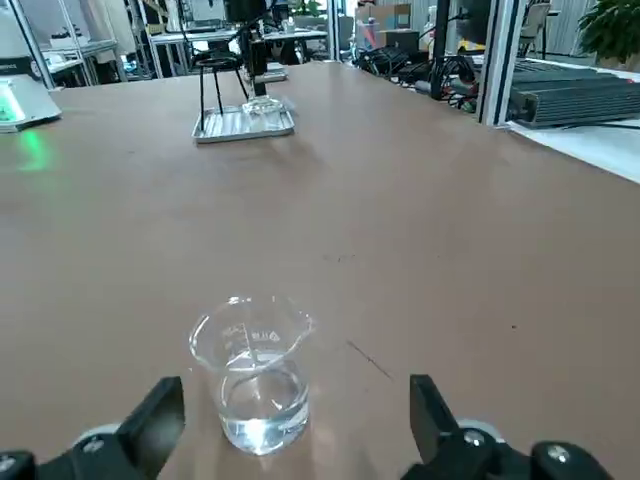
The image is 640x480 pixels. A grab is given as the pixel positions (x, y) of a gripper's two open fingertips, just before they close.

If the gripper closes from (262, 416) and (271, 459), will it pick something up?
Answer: Yes

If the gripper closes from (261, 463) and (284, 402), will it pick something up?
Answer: No

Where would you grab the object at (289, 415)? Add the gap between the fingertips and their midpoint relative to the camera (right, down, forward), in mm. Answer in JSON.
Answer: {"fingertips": [[266, 393], [282, 476]], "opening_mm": 53, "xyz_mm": [-27, 108, 219]}

